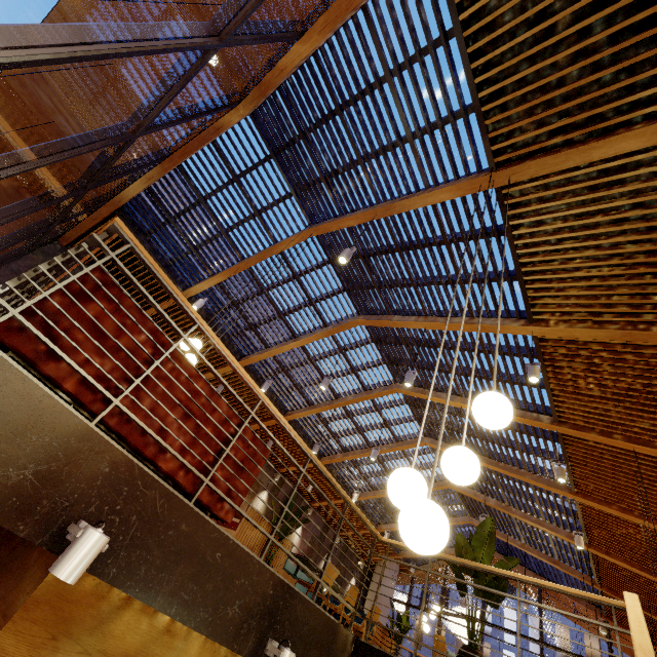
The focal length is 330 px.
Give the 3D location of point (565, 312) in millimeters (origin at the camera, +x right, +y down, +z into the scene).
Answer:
(3877, -261, 5383)

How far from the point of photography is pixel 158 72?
257 inches

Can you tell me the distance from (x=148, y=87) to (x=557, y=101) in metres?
7.33

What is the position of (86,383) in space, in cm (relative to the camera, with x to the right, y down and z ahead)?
(-167, 38, 226)

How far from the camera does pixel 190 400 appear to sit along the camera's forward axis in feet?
9.30

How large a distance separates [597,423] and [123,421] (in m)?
7.83

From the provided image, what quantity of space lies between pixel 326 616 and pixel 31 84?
11.0 meters

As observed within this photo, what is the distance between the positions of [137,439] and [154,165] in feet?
23.9

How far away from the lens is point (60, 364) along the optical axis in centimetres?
216

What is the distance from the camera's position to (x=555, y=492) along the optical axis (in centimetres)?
838

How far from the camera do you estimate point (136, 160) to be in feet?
21.7

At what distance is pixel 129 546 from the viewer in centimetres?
222

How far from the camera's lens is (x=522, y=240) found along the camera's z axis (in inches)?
191

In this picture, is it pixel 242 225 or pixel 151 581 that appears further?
pixel 242 225

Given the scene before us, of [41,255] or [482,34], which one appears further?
[41,255]

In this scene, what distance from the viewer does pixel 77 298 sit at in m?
2.29

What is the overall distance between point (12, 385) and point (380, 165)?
5.56 meters

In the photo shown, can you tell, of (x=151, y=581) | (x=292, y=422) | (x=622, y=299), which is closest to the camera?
(x=151, y=581)

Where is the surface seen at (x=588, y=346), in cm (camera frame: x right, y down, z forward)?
(420, 29, 530)

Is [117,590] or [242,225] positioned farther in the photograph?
[242,225]

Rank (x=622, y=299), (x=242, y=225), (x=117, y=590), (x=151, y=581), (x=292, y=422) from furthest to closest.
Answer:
1. (x=292, y=422)
2. (x=242, y=225)
3. (x=622, y=299)
4. (x=117, y=590)
5. (x=151, y=581)

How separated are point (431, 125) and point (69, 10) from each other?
23.6 ft

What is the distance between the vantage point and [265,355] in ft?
32.9
